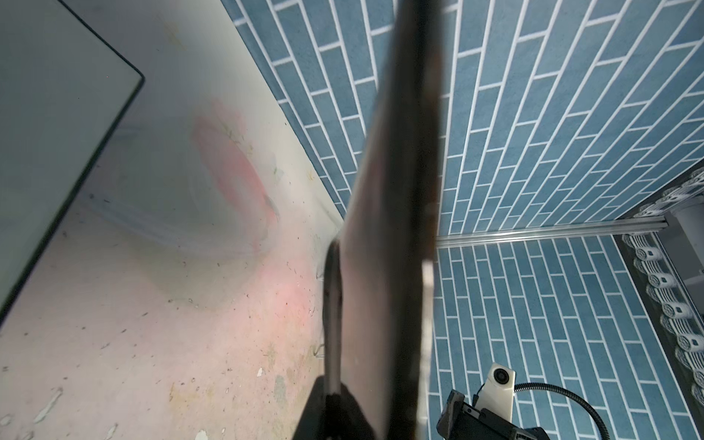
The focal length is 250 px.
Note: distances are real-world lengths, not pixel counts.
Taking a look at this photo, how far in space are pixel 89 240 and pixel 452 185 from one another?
694mm

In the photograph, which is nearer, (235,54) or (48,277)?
(48,277)

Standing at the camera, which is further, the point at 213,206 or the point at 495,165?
the point at 495,165

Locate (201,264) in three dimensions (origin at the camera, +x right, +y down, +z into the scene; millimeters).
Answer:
(-154, 43, 248)

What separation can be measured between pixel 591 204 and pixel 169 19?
99.5cm

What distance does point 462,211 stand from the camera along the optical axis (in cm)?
79.7

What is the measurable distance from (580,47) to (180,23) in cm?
52.7

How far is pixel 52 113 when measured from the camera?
0.129 metres

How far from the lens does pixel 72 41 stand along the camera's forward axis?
0.464 feet

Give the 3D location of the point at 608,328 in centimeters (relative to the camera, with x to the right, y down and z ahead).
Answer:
(73.1, 29.0, 71.5)

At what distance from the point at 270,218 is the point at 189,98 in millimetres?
172

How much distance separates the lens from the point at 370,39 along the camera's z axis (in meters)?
0.395

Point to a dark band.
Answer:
(390,229)

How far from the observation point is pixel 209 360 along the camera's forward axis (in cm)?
24.2

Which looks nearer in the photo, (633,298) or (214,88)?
(214,88)

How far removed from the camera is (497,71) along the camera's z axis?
43.3cm

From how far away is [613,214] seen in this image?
78.2 cm

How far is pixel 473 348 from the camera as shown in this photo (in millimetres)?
778
